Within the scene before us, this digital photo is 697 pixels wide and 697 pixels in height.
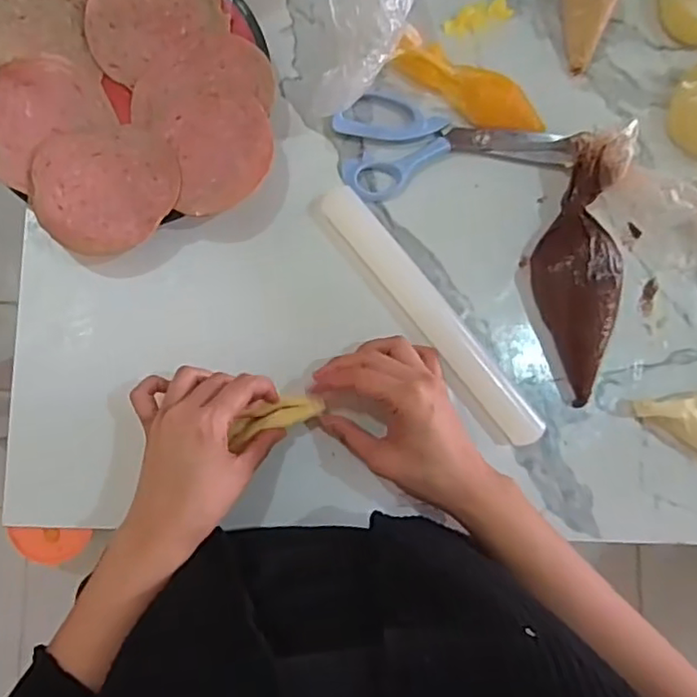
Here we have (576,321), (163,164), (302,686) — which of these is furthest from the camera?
(576,321)

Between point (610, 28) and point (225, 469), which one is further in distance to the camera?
point (610, 28)

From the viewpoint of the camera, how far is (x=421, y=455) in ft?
1.346

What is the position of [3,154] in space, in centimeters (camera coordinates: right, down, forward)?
(-24.4, -13.7, 40.5)

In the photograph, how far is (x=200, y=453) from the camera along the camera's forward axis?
375 mm

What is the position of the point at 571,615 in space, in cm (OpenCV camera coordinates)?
(12.0, 14.9, 39.0)

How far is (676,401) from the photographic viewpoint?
49.5 centimetres

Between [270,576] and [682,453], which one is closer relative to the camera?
[270,576]

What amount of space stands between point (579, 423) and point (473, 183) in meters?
0.194

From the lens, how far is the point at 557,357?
0.497 meters

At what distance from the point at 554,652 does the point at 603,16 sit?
450 millimetres

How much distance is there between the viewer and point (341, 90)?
425 mm

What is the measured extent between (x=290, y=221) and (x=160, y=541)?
248 mm

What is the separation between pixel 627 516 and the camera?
1.645 feet

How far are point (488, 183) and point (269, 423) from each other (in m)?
0.247

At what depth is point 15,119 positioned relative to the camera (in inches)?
16.32

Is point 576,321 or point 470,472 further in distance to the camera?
point 576,321

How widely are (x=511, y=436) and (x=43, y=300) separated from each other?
1.157 ft

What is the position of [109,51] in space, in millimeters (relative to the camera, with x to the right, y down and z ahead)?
(-183, -227, 448)

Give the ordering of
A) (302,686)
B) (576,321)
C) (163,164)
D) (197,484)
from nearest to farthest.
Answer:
(302,686) → (197,484) → (163,164) → (576,321)

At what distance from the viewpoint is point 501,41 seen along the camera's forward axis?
515 millimetres

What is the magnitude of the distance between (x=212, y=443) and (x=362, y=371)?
0.112 m

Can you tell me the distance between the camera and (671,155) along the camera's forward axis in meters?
0.526
